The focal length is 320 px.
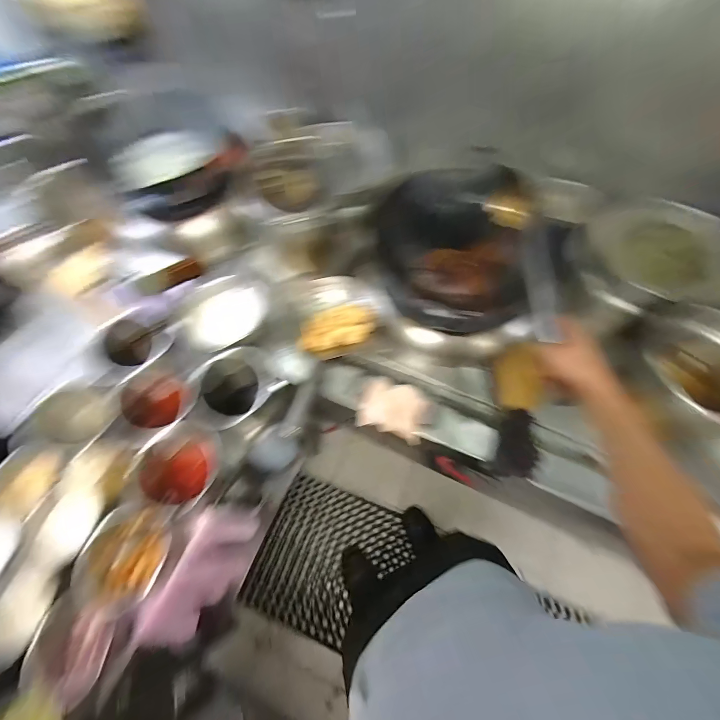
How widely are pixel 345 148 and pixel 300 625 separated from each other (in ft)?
5.046

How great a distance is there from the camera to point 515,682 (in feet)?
1.065

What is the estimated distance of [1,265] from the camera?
910mm

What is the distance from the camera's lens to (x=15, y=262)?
2.978 feet

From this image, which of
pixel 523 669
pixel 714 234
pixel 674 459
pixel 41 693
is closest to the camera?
pixel 523 669

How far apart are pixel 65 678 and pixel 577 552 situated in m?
1.408

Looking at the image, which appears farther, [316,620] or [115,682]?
[316,620]

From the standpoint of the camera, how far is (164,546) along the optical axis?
1.758 feet

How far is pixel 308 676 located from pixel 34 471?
3.450 feet

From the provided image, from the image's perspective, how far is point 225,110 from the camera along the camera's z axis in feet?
2.794

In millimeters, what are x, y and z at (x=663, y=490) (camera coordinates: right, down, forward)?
(344, 148, 363)

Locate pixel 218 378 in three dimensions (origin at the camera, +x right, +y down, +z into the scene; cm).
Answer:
(-28.7, 3.7, 65.0)

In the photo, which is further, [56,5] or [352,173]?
[56,5]

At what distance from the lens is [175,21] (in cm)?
72.5

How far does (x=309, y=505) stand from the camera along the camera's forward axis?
1297 mm

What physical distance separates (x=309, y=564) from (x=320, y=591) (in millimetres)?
95

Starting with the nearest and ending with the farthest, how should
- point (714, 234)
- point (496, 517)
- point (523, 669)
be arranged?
point (523, 669) → point (714, 234) → point (496, 517)

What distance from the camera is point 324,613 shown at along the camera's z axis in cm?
114.5

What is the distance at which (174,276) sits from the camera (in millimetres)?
906

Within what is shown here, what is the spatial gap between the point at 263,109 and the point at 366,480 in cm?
141.4

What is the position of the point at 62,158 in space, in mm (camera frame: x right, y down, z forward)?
(-939, -637, 1009)

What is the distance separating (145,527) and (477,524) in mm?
1219
